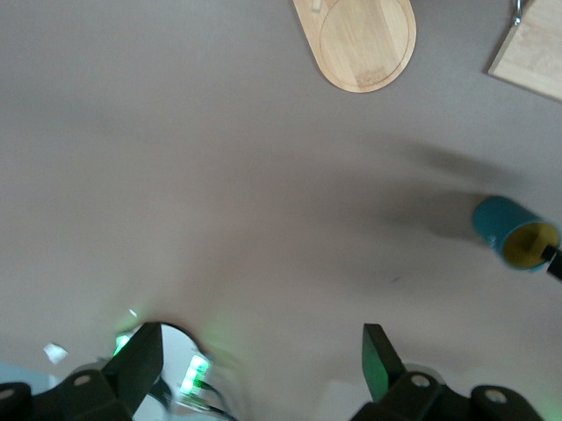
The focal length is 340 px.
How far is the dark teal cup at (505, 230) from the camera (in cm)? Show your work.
True size ≈ 11.2 cm
Endpoints: (474, 212), (542, 251)
Apparent size = √((542 − 474)² + (251 − 212)²) = 78 px
Depth = focal length × true size / apparent size = 340 × 11.2 / 78 = 48.8 cm
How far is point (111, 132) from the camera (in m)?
0.54
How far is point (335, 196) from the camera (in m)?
0.56
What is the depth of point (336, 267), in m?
0.62
